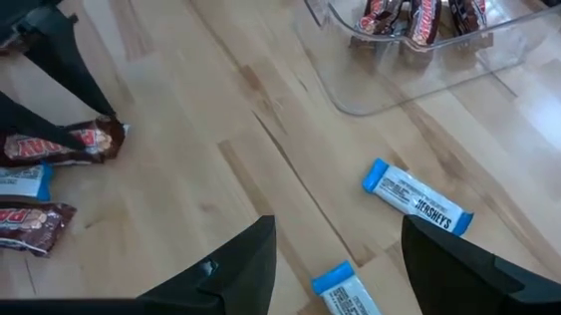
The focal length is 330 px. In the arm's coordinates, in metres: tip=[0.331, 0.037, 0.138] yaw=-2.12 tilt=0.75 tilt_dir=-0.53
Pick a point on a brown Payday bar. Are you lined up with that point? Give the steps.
Brown Payday bar: pixel (34, 223)
Going straight down, the gripper lands at: (334, 276)
Error right in the picture ≈ -0.219 m
Error up in the picture ≈ 0.034 m
Picture right, in the arm's axes = (cos(yaw), sin(yaw)) = (cos(-2.12), sin(-2.12)) = (-0.522, -0.853)
Picture up, in the arm's axes = (-sin(yaw), cos(yaw)) = (0.853, -0.522)
Move = error right × picture right + error up × picture up = -0.219 × (-0.522, -0.853) + 0.034 × (0.853, -0.522) = (0.143, 0.169) m
Goal = tip + move = (0.331, 0.037) + (0.143, 0.169) = (0.474, 0.206) m
Distance to move = √(0.143² + 0.169²) = 0.221 m
Lined up (within 0.02 m)? 0.221 ≥ 0.02, so no
